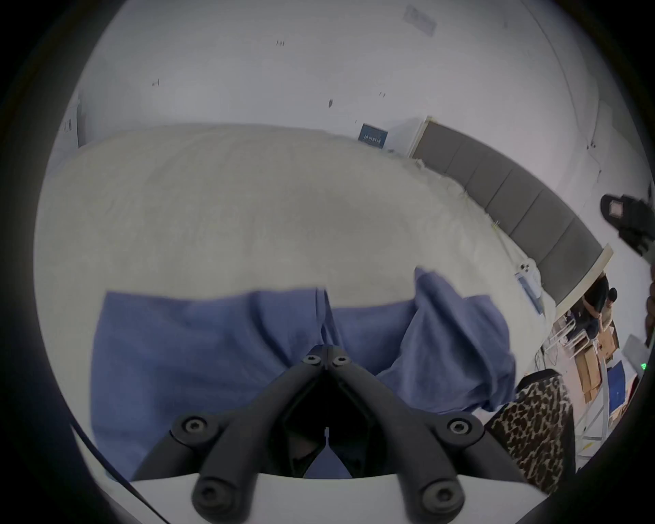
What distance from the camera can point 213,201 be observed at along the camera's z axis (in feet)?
0.763

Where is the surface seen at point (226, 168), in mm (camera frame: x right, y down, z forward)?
(-192, -178, 304)

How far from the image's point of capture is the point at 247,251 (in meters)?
0.197

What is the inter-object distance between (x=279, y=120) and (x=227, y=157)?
0.702m

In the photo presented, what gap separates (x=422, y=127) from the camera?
926 mm

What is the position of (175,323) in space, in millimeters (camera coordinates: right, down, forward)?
(-126, 50, 122)

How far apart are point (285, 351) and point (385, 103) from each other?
1269mm

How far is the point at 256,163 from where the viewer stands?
0.346m

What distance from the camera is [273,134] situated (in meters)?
0.574

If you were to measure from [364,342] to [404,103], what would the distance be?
1.313 m

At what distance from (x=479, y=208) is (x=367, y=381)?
0.847 m

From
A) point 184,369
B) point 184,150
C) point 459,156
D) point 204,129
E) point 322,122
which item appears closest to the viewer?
point 184,369

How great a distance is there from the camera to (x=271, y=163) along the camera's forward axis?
0.361 meters

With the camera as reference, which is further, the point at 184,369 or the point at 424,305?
the point at 424,305

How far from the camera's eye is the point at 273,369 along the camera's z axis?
0.130 metres

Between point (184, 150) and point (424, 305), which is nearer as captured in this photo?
point (424, 305)

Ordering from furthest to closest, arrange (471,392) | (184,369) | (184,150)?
1. (184,150)
2. (471,392)
3. (184,369)

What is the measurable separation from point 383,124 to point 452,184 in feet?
1.897

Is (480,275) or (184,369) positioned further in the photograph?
(480,275)

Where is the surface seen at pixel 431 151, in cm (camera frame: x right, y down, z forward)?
(58.2, -62.4, 87.4)

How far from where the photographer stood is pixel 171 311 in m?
0.126

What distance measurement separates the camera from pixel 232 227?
0.700ft

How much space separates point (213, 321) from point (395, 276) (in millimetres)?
215
